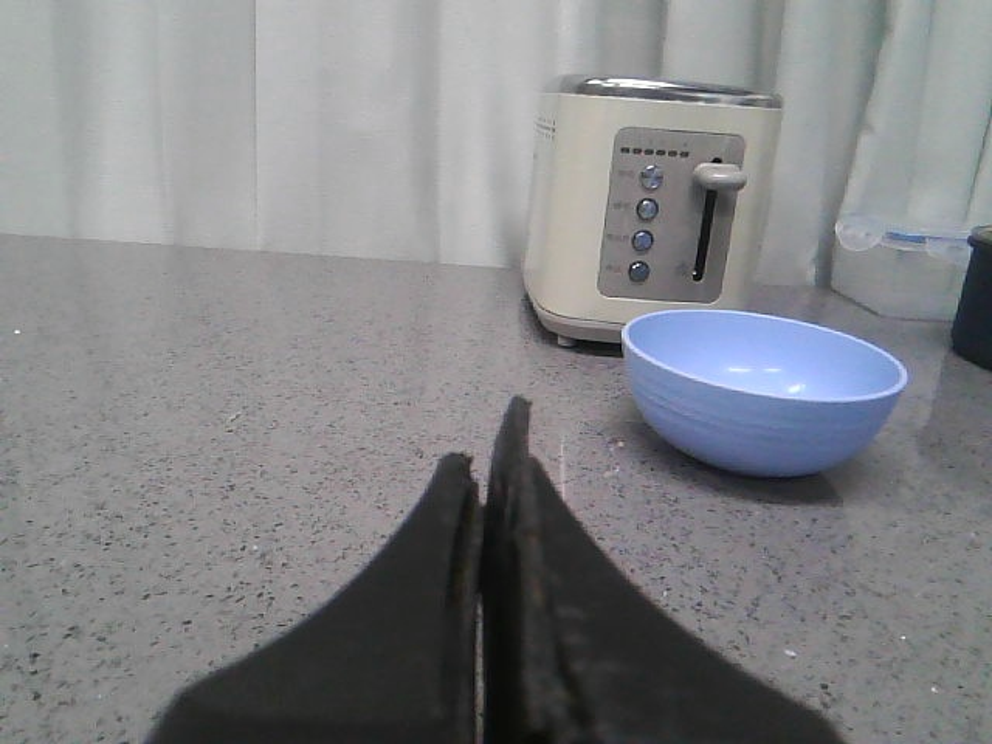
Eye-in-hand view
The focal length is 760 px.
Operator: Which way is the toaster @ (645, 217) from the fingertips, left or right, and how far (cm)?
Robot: My estimate is 10.1 cm to the right.
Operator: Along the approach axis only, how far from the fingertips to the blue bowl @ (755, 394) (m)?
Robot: 0.195 m in the pointing direction.
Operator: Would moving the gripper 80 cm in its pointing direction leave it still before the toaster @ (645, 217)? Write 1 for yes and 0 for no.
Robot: 0
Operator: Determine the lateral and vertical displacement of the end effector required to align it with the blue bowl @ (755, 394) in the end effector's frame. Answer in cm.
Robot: Move 11.2 cm to the right and 6.2 cm down.
